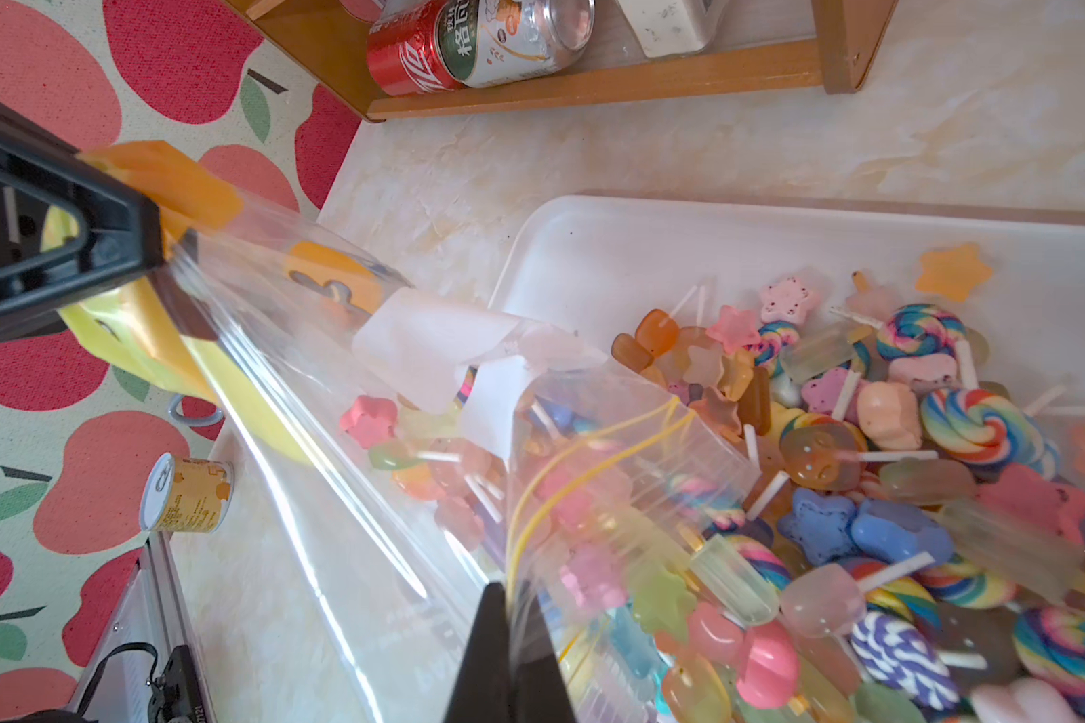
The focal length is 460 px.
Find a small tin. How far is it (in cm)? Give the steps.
Pixel: (187, 494)
Opposite edges: (142, 492), (228, 507)
Apparent size = √((228 - 142)² + (507 - 492)²) = 87 px
Actual size ≈ 9.4 cm
Depth = focal length × actual size / apparent size = 460 × 9.4 / 87 = 49.7 cm
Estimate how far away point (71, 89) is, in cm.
45.1
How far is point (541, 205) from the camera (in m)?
0.34
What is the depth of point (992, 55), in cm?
19.4
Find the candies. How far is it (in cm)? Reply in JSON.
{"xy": [905, 416], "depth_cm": 14.9}
